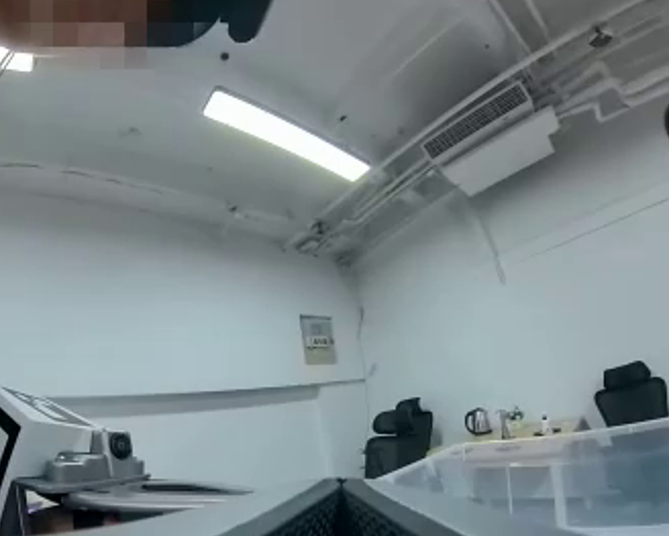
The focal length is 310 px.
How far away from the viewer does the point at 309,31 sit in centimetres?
189.0

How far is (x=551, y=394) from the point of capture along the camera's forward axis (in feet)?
6.880

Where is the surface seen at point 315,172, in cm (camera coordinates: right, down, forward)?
(-18.6, -91.6, 293.0)

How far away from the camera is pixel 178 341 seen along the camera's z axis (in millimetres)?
2313

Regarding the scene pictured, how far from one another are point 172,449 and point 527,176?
389.0 cm

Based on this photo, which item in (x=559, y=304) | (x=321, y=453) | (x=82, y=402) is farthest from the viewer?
(x=321, y=453)

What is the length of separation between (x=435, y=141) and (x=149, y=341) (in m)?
2.732

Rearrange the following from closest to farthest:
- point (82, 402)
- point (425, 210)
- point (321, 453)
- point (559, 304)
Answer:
point (82, 402) → point (559, 304) → point (321, 453) → point (425, 210)

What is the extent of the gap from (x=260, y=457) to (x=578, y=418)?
2714mm

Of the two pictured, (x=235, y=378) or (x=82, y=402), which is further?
(x=235, y=378)

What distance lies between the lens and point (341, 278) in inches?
153.69

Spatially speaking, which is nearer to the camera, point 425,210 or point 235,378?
point 235,378

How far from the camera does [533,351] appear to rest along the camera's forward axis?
2.305 metres

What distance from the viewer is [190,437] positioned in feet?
6.781

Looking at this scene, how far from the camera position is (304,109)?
2.432 metres

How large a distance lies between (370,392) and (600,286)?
266.5cm

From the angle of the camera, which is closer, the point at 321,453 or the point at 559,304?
the point at 559,304

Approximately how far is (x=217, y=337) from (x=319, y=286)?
1398mm

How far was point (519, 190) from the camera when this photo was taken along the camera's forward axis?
8.857 ft

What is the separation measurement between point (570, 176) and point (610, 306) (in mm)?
1213

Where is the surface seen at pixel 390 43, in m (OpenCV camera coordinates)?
(0.387, -1.653, 2.037)

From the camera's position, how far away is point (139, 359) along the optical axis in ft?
6.749

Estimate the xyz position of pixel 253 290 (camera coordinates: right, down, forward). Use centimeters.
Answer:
(-79.2, 21.1, 298.3)
